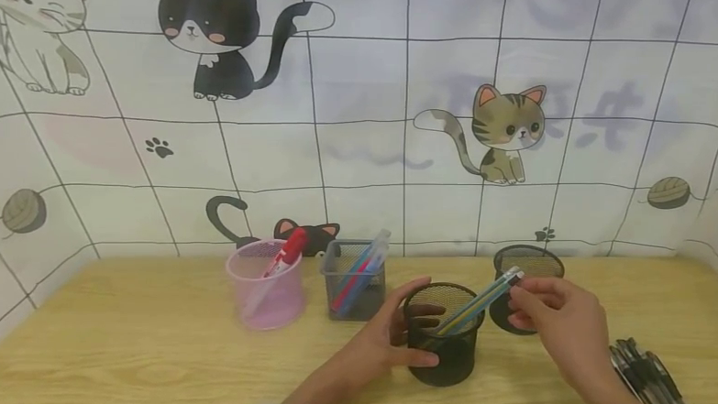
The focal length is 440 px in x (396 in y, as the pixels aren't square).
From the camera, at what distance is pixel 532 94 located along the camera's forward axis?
548mm

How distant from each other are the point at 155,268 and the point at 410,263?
386 millimetres

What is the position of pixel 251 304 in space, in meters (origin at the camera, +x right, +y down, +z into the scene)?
(-0.136, 0.147, 0.613)

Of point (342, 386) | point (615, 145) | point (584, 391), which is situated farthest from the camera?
point (615, 145)

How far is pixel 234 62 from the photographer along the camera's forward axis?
1.765ft

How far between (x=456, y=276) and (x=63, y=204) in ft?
1.878

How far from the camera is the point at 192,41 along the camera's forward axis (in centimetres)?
52.1

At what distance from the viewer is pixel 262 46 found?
527 mm

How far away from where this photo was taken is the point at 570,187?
24.77 inches

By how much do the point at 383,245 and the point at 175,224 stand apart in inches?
13.02

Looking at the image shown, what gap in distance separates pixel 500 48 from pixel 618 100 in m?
0.195

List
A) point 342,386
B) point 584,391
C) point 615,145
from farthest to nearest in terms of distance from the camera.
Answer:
1. point 615,145
2. point 342,386
3. point 584,391

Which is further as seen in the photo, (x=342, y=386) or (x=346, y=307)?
(x=346, y=307)

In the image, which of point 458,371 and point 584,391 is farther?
point 458,371

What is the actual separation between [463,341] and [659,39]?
1.626 ft

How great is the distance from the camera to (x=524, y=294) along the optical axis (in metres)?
0.429

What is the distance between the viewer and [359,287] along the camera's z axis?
1.966ft

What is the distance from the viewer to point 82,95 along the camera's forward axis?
0.575m

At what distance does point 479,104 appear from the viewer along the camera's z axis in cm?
56.5

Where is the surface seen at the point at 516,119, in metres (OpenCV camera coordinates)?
(0.217, -0.127, 0.571)

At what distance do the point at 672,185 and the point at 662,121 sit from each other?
12.0 cm

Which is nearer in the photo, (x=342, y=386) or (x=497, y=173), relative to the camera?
(x=342, y=386)

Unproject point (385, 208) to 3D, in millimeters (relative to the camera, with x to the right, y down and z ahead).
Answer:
(43, 10, 678)
